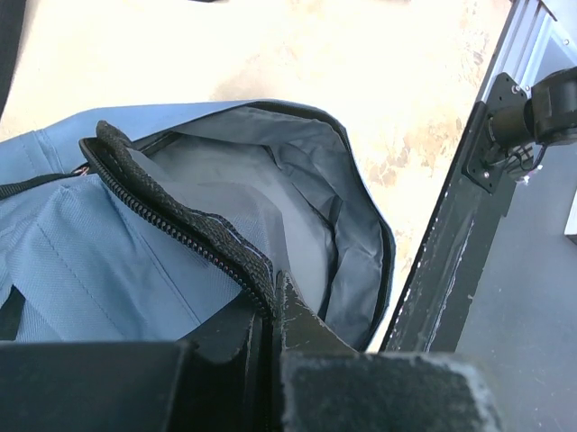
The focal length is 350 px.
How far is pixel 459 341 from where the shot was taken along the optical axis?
1.612ft

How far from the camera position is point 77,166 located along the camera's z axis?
25.8cm

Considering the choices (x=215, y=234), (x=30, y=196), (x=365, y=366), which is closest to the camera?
(x=365, y=366)

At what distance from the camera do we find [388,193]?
46.4 centimetres

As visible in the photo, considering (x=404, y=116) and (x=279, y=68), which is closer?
(x=279, y=68)

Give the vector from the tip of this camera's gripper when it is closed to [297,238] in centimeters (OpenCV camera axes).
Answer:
(1.1, -0.5, 20.1)

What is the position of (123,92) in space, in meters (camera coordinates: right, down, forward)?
(-0.166, -0.124, 0.339)

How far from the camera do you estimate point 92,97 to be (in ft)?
1.07

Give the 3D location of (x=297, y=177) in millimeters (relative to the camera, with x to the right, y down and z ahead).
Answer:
(4, -43, 370)

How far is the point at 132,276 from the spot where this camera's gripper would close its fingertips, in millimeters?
97

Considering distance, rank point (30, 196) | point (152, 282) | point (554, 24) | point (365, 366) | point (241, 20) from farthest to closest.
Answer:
point (554, 24)
point (241, 20)
point (30, 196)
point (152, 282)
point (365, 366)

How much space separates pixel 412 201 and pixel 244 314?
0.43 metres

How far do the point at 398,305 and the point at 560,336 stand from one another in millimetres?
350

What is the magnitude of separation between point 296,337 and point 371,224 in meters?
0.27

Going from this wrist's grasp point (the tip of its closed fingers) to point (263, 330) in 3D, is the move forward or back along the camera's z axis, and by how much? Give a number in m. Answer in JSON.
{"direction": "back", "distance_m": 0.063}

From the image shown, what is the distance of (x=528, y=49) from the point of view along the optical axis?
23.97 inches

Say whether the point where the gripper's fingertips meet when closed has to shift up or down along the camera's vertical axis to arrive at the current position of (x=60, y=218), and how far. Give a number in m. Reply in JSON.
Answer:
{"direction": "up", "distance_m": 0.025}

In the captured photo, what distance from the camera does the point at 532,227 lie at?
1.899 ft

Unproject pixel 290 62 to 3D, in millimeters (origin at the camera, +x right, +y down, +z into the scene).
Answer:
(-4, -187, 417)

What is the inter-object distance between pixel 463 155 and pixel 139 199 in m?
0.52

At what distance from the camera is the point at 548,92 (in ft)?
1.44

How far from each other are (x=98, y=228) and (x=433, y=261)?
1.386ft

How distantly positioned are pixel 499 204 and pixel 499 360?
9.34 inches

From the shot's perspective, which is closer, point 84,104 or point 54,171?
point 54,171

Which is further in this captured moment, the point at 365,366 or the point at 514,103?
the point at 514,103

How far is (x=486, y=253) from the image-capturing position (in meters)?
0.53

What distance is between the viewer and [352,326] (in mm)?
320
